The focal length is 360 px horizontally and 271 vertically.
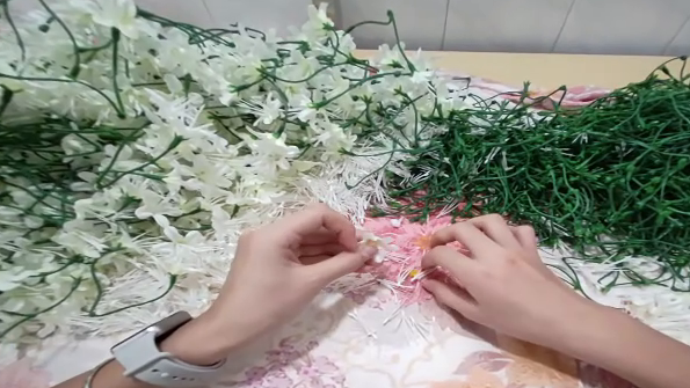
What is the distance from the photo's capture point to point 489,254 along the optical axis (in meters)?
0.221

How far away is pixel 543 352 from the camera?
21.0 centimetres

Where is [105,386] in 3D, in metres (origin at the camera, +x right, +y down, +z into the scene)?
(-0.128, 0.133, 0.184)

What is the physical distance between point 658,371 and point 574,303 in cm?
6.6

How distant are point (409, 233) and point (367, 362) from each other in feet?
0.482

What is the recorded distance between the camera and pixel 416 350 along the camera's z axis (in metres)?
0.226

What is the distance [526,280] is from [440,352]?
9.2cm

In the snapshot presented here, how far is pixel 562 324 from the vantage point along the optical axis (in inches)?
7.04

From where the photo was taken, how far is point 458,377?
205 mm

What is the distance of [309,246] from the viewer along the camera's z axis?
9.52 inches

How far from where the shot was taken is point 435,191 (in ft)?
1.072

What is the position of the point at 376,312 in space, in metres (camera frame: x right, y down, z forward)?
(0.022, 0.114, 0.254)

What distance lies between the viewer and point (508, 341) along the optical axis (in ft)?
0.722

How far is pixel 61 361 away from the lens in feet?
0.852

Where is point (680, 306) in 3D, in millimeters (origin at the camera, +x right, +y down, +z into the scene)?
(241, 99, 213)
